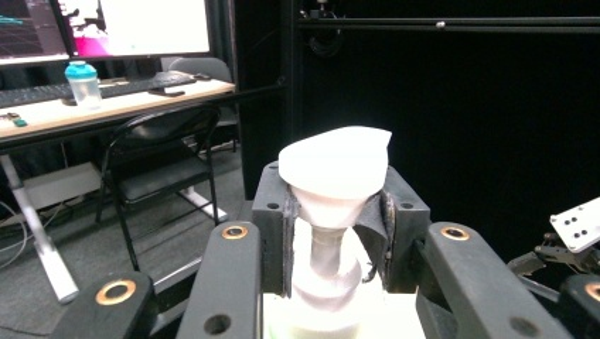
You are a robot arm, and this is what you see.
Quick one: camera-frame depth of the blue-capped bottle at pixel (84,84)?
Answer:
About 1.04 meters.
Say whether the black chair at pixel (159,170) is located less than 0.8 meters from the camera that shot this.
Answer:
No.
